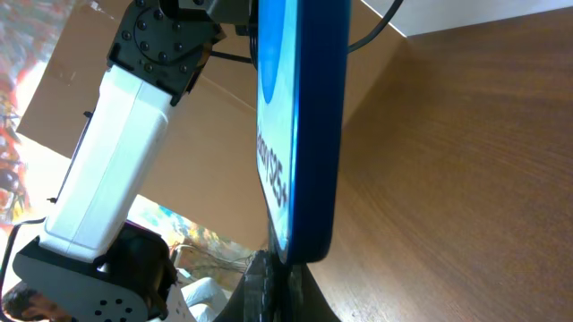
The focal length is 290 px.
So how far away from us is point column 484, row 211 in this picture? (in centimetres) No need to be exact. Looks like 37cm.
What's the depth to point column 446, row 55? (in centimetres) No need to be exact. Approximately 62cm.
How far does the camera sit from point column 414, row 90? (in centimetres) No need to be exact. It's roughly 65cm from the lens.
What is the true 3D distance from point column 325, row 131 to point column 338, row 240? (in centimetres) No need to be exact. The distance is about 60cm.
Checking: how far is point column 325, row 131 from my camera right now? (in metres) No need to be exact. That's 0.04m.
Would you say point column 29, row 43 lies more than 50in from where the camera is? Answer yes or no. Yes.
